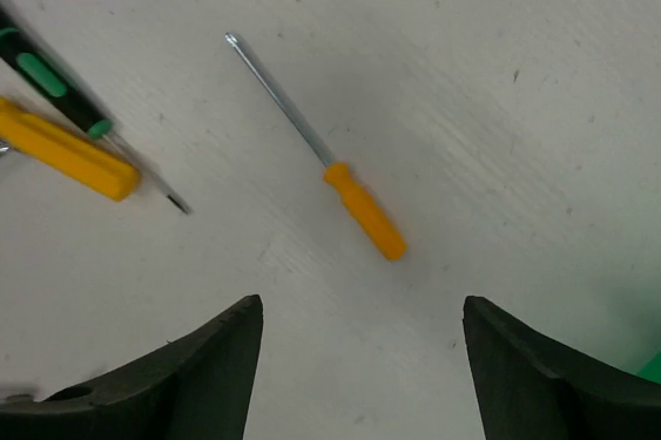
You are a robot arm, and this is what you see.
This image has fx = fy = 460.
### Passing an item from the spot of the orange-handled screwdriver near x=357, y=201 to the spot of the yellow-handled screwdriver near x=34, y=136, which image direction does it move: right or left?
Left.

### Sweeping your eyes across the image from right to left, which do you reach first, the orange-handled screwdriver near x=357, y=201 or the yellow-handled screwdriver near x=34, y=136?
The orange-handled screwdriver.

